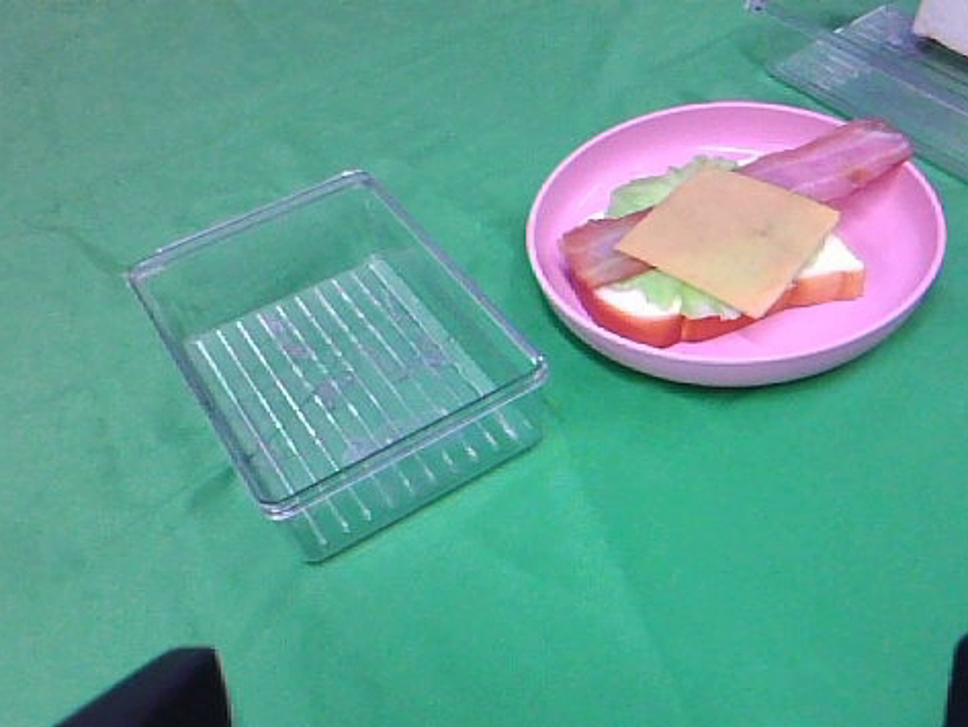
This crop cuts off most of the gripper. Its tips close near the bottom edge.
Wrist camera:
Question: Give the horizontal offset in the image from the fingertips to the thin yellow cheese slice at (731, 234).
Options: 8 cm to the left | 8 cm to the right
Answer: 8 cm to the right

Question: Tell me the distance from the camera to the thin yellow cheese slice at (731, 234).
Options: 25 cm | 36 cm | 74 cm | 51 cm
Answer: 51 cm

